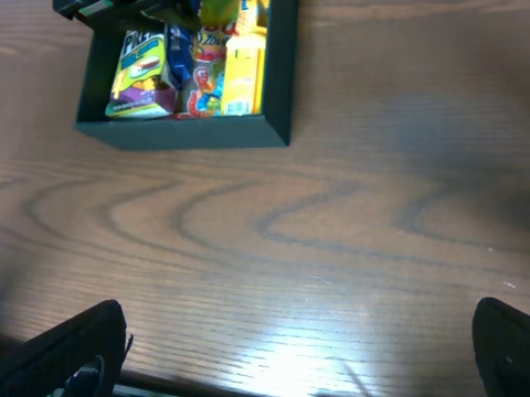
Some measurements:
left or right of the gripper, the box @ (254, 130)? Format: JSON
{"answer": "left"}
What's the along-axis gap between the gripper tips and the box in cm? Roughly is fine. Format: JSON
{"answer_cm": 26}
